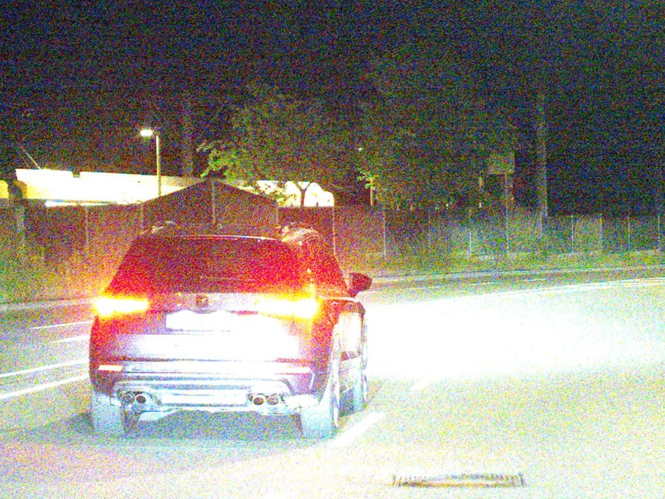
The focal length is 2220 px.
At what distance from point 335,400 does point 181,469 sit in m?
1.30

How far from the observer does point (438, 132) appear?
75.6 metres

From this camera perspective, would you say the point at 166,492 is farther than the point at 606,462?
No

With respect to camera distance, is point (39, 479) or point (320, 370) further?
point (320, 370)

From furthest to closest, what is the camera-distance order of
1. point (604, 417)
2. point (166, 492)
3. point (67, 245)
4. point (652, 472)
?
point (67, 245)
point (604, 417)
point (652, 472)
point (166, 492)

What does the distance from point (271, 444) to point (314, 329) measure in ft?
4.60

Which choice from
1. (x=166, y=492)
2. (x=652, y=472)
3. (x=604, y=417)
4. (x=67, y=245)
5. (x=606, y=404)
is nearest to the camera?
(x=166, y=492)

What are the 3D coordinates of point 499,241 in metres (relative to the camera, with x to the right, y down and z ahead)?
(5.99, -0.28, 79.40)

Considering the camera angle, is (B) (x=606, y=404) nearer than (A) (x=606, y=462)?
No

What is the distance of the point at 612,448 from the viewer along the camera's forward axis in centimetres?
1616

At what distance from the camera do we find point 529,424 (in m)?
18.1

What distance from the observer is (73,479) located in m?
14.0

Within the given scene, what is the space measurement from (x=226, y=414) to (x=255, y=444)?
3.39 ft

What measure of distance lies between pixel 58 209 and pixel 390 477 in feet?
119

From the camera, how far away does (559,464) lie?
14.9 m

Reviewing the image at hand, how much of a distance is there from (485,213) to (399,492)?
62.8 m

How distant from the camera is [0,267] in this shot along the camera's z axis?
4454 centimetres

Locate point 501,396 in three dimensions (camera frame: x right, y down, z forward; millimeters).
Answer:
(1604, 1379, 21012)

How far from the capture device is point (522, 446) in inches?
641

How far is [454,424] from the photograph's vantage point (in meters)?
18.2

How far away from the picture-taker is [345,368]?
15.8 metres

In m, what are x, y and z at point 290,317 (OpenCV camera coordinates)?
(-0.28, 0.47, 15.26)

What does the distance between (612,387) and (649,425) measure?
4270 millimetres
